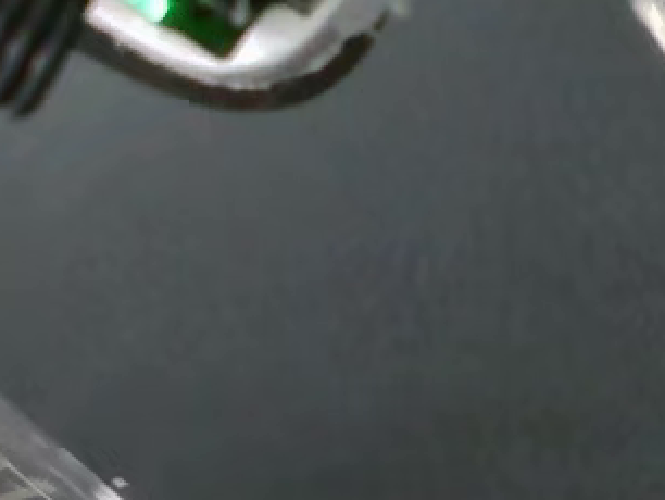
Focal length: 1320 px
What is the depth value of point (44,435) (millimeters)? Somewhere near 355 millimeters.
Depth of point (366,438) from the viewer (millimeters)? Roughly 289 millimeters.
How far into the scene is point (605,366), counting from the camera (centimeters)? Roughly 26.6 centimeters from the viewpoint.
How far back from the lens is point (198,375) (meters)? That's 0.338 meters.
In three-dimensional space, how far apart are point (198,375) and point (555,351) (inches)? About 4.0 inches apart.
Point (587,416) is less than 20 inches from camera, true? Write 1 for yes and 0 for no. 1
